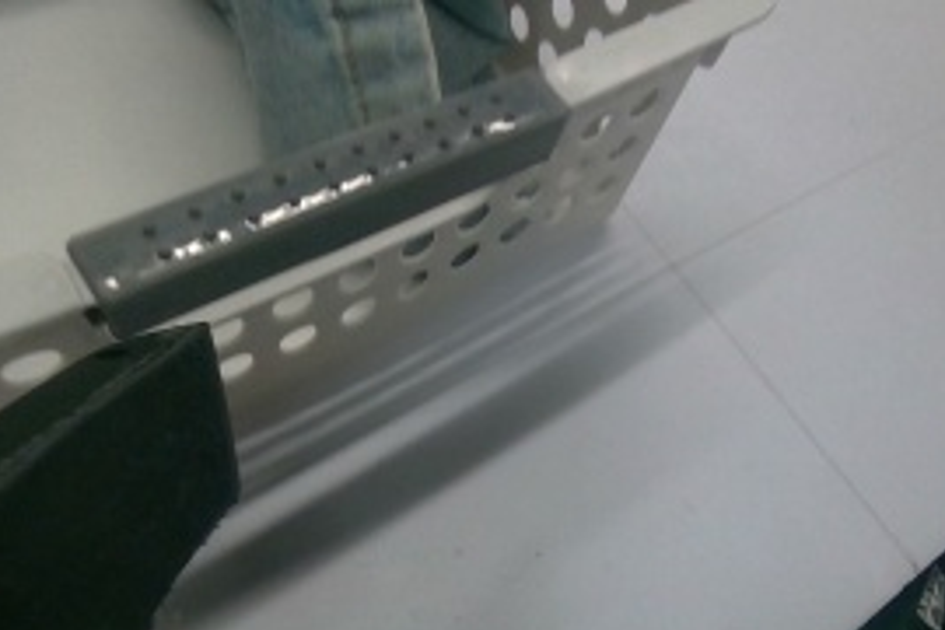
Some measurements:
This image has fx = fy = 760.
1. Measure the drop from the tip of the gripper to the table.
Around 3.2 inches.
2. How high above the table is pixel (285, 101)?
Around 1.7 inches.
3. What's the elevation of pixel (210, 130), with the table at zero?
Around 0.0 inches.
